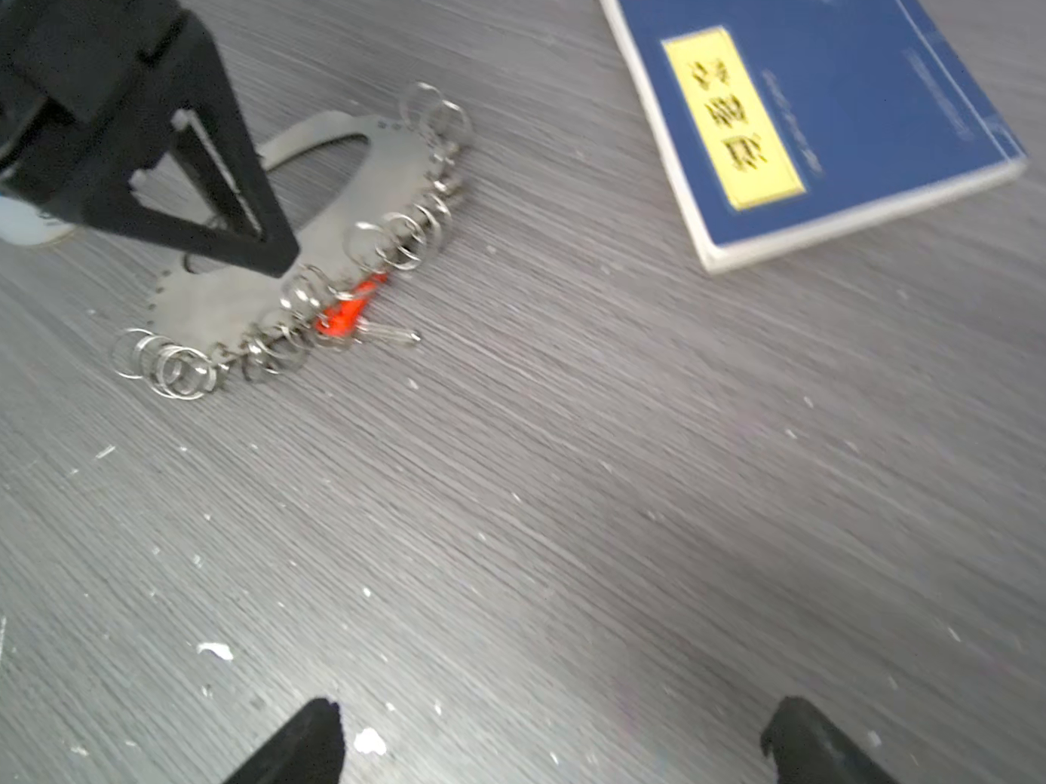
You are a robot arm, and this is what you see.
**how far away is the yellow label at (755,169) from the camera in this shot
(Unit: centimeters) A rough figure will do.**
Depth: 21 centimeters.

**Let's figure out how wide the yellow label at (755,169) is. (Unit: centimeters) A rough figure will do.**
Looks like 3 centimeters.

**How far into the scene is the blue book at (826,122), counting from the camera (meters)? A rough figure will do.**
It's roughly 0.21 meters from the lens.

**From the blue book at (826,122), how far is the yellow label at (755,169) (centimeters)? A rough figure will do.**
Around 4 centimeters, point to point.

